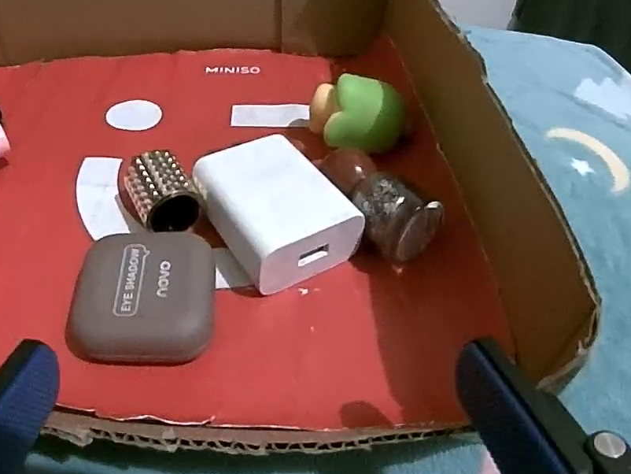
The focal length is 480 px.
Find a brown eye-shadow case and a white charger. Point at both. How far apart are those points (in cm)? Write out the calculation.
Brown eye-shadow case: at (141, 297), depth ~ 15.2 cm
White charger: at (278, 210), depth ~ 17.4 cm
Offset across the image ~ 5.4 cm
Depth offset = 17.4 - 15.2 = 2.2 cm
Total distance = sqrt(offset across the image**2 + depth offset**2) = sqrt(5.4**2 + 2.2**2) = 5.8 cm
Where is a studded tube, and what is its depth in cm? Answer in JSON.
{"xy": [160, 190], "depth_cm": 18.2}
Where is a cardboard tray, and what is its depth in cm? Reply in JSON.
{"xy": [491, 163], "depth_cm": 14.7}
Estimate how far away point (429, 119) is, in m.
0.213
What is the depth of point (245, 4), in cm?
29.5
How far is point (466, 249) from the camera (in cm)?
16.2
